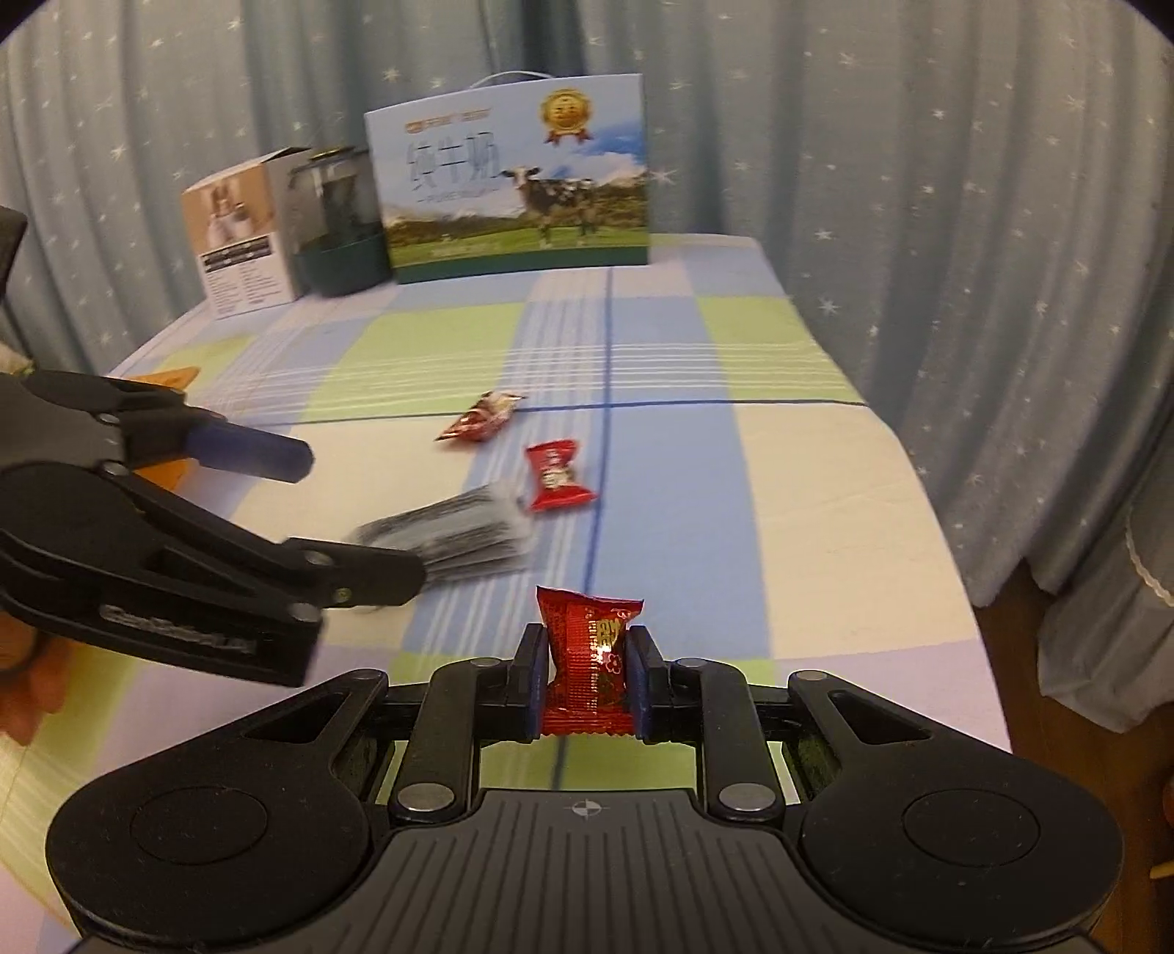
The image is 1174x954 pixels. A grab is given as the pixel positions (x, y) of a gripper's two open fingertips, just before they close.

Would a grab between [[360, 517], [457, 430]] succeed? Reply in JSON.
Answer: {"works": false, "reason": "finger_hits_object"}

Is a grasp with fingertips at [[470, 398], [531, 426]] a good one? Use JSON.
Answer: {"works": true}

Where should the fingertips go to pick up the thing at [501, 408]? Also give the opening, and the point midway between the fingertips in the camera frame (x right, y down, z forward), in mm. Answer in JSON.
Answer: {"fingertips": [[434, 462], [522, 390]], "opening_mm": 81, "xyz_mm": [-62, -50, 318]}

